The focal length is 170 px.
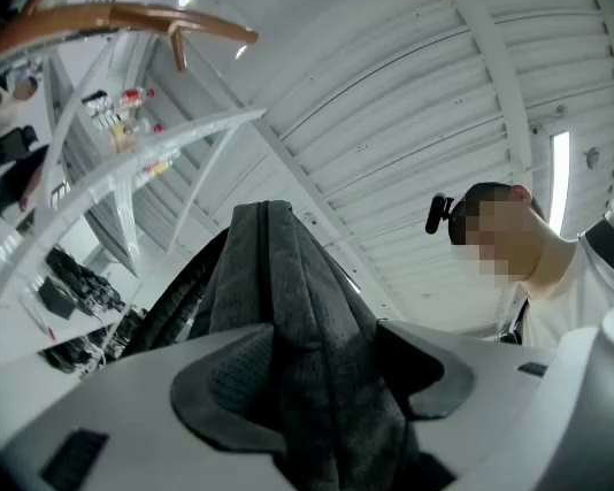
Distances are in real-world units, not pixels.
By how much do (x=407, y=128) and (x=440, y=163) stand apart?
448 millimetres

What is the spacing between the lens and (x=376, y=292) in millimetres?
2530

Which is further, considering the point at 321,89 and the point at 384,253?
the point at 384,253

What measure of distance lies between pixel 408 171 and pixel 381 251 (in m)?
1.083

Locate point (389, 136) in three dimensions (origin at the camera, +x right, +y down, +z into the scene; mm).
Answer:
(678, -939, 1223)

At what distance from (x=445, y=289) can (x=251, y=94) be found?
350.9 cm

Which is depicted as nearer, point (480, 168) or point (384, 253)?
point (480, 168)

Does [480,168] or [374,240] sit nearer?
[480,168]

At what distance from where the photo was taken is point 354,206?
181.3 centimetres

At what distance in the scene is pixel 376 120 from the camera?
116.9cm

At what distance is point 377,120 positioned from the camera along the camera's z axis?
1166mm

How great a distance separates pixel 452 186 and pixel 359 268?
1.490 meters

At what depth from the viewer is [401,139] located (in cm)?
120.3

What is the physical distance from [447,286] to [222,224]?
3586 mm

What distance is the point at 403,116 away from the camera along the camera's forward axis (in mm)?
1071

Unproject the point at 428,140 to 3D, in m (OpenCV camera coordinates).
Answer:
(1.002, -0.897, 1.116)

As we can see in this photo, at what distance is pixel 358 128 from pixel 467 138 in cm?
95.3

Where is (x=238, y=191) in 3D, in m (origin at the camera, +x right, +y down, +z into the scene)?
(-0.830, -0.643, 2.001)

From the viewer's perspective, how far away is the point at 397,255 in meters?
2.083

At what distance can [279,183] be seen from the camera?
1.736 meters

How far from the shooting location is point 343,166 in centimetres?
155.0
